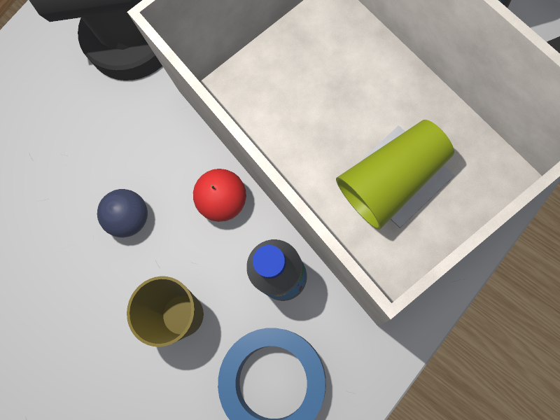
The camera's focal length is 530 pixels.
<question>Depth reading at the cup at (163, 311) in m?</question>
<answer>0.611</answer>
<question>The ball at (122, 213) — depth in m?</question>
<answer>0.594</answer>
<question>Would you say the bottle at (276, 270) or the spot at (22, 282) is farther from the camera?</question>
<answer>spot at (22, 282)</answer>
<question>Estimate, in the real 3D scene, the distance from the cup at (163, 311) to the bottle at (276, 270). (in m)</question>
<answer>0.188</answer>
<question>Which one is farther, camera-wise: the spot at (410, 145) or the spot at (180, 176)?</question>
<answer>spot at (180, 176)</answer>
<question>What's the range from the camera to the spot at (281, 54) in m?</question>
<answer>0.676</answer>
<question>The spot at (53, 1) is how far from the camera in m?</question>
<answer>0.558</answer>
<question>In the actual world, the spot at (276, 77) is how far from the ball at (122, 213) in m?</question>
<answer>0.253</answer>
